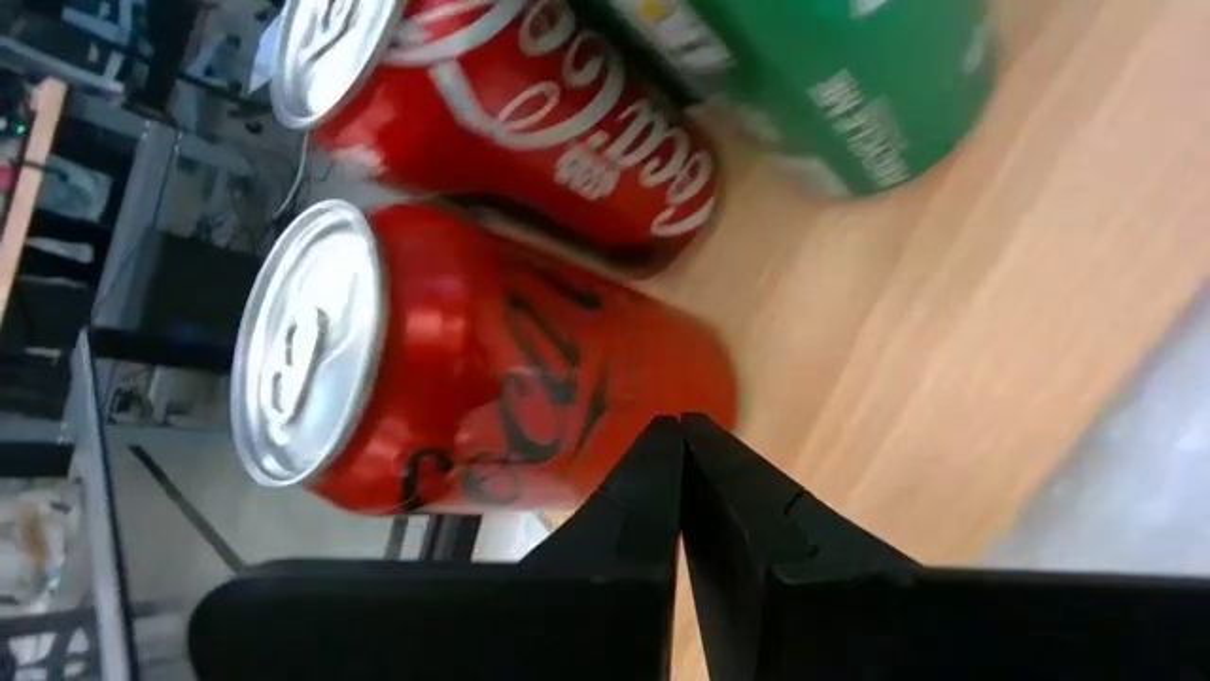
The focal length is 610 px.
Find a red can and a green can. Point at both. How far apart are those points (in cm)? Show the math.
Red can: pixel (460, 371), depth ~ 11.2 cm
Green can: pixel (855, 78), depth ~ 12.5 cm
Offset in the image plane ~ 9.8 cm
Depth offset = 12.5 - 11.2 = 1.3 cm
Straight-line distance = sqrt(offset in the image plane**2 + depth offset**2) = sqrt(9.8**2 + 1.3**2) = 9.9 cm
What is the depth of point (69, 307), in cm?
144.2
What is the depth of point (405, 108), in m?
0.13
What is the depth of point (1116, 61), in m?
0.14
